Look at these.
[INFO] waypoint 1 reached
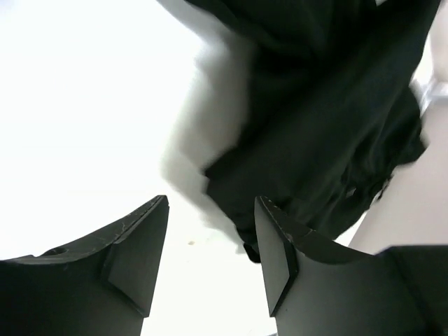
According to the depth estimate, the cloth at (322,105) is twenty-six centimetres from the camera.
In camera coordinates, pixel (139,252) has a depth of ten centimetres.
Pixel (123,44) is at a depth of nineteen centimetres.
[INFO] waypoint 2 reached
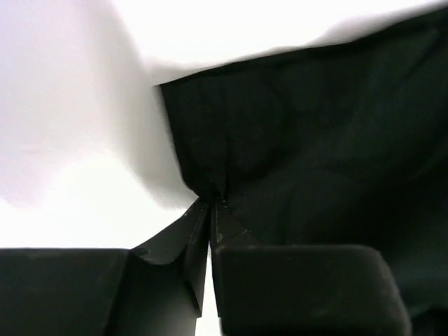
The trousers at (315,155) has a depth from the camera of fifteen centimetres.
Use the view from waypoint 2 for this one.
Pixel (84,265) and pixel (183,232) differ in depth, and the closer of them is pixel (84,265).
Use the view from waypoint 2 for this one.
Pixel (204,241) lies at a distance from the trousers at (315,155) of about eight centimetres.
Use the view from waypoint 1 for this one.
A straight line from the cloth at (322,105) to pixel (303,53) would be five centimetres long.
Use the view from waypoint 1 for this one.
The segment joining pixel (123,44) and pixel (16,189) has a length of twelve centimetres.
